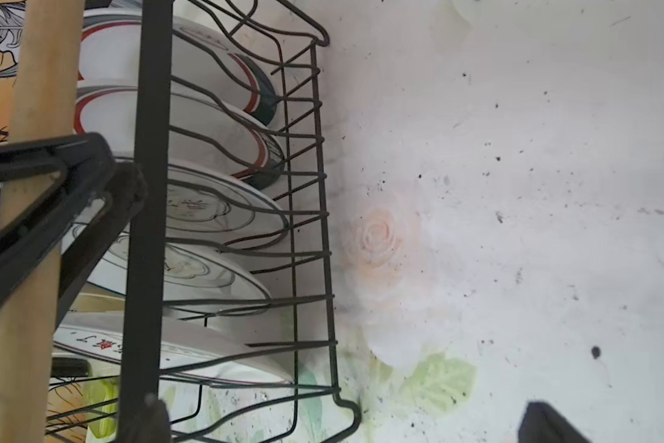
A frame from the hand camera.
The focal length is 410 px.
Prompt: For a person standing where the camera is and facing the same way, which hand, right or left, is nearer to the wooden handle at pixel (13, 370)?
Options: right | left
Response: left

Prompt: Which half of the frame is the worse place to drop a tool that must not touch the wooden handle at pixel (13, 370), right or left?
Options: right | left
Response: left

